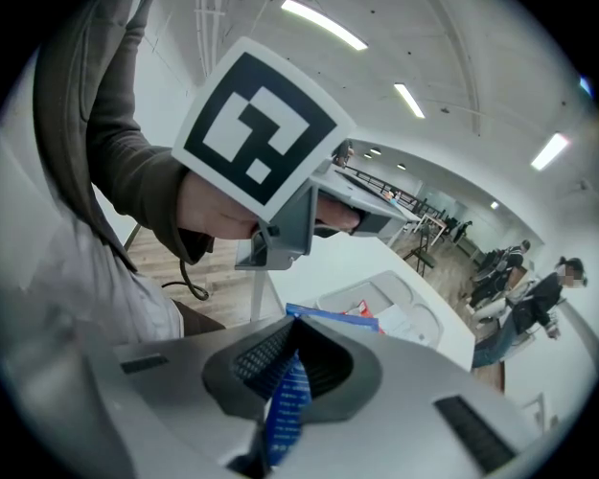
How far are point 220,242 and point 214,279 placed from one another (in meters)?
0.501

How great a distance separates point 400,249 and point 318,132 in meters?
3.364

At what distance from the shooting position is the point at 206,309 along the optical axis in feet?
2.880

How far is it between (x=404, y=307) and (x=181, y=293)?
52.47 inches

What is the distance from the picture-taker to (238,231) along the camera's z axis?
126 mm

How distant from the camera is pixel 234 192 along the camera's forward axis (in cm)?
9.1

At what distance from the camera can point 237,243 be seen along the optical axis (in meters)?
1.544

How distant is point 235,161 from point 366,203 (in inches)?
4.05

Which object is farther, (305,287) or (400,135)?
(400,135)

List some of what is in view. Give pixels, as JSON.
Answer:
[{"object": "blue packet", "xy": [286, 407]}]

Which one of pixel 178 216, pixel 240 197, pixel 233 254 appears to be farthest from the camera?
pixel 233 254

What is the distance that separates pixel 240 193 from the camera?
0.298 ft

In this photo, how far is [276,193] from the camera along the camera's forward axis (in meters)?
0.093

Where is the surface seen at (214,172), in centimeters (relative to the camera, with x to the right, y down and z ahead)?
(-5.8, -4.6, 8.6)

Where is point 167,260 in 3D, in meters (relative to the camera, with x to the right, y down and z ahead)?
(-1.251, 0.188, 1.075)

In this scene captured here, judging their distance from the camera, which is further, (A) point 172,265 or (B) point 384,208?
(A) point 172,265

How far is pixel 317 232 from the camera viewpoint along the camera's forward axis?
0.560ft

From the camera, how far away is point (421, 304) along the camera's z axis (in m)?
0.248
